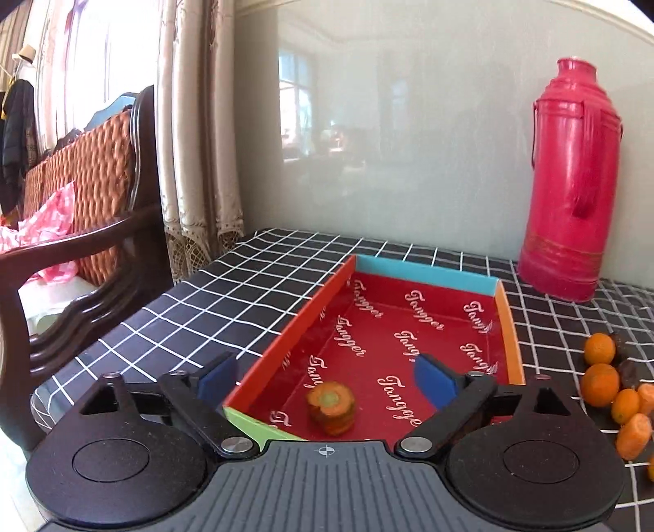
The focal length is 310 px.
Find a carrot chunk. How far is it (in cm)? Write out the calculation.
Position in the image: (331, 407)
Edge pixels: (312, 419), (354, 396)
Apparent size = √((354 − 312)² + (419 − 396)²) = 48 px
Actual size ≈ 3.1 cm
Depth = focal length × actual size / apparent size = 310 × 3.1 / 48 = 20.0 cm
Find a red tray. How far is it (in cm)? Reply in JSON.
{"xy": [294, 331], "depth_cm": 22.0}
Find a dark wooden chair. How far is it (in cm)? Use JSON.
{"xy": [81, 245], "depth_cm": 44.3}
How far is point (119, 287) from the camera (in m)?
0.599
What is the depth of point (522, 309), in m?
0.326
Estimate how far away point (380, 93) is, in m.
0.465
